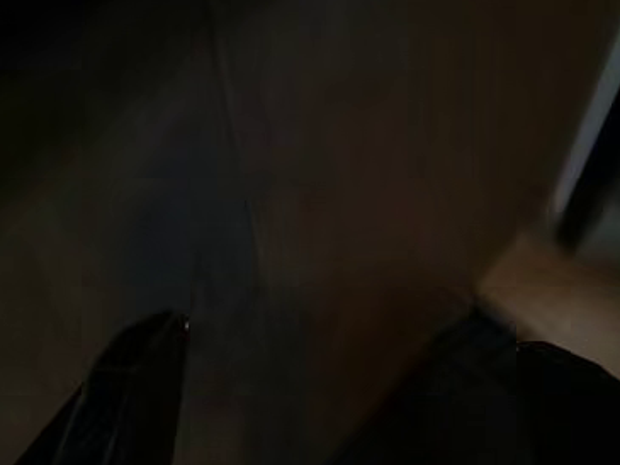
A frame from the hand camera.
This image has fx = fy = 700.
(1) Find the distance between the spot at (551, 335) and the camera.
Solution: Maybe 93 centimeters.
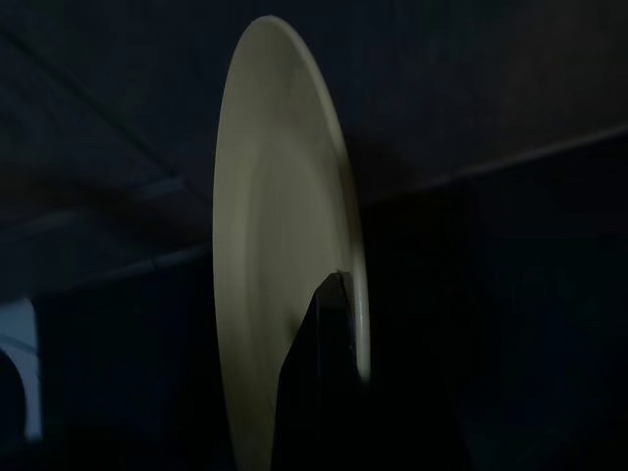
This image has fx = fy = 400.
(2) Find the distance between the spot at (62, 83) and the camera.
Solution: Maybe 25 centimeters.
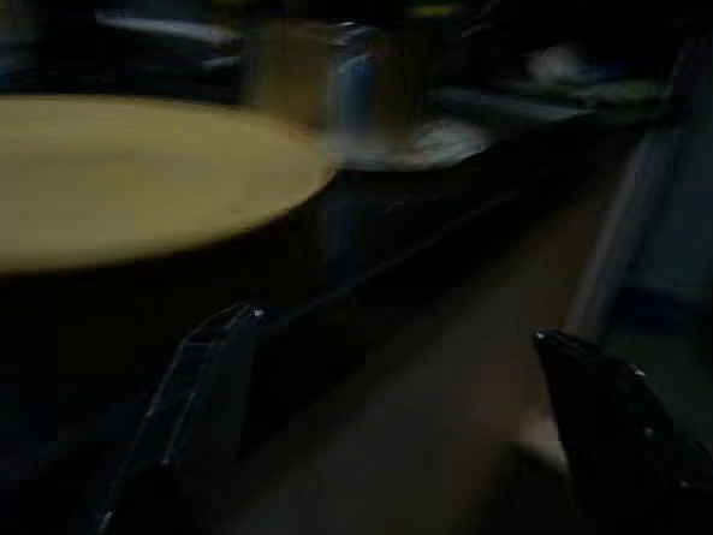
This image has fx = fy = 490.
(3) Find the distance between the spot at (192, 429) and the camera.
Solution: Maybe 7 centimeters.
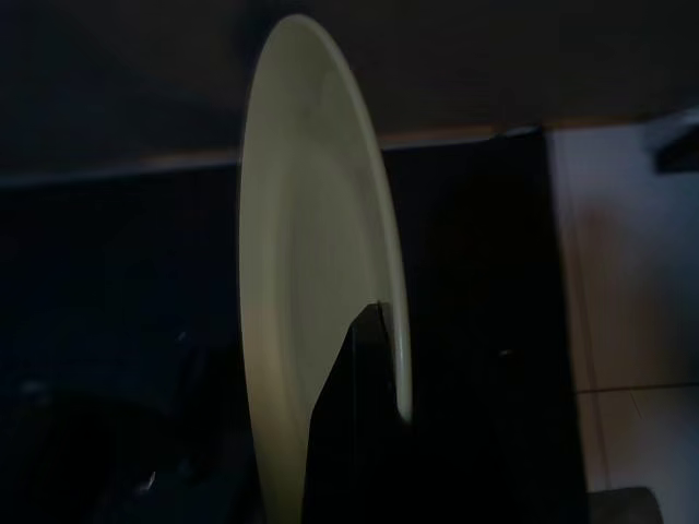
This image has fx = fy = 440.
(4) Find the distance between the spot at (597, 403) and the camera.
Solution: Maybe 61 centimeters.
